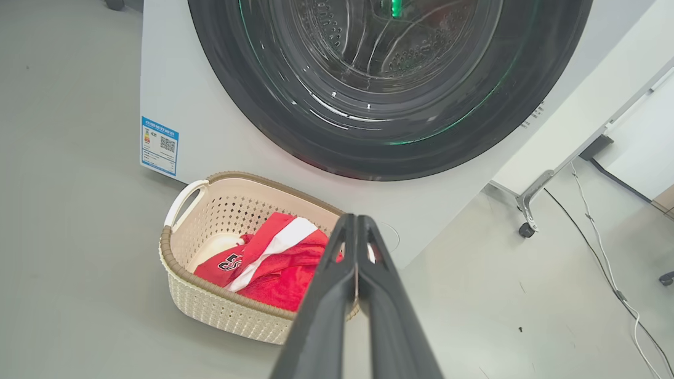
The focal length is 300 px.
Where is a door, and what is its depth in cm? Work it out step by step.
Location: (256, 99)
Endpoints: (212, 69), (564, 69)
Size in pixels = 564 − 212 = 352 px
True size ≈ 46.6 cm
Depth = focal length × true size / size in pixels = 300 × 46.6 / 352 = 39.7 cm
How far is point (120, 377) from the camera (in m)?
0.328
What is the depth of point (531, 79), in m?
0.377
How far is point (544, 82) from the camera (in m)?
0.374
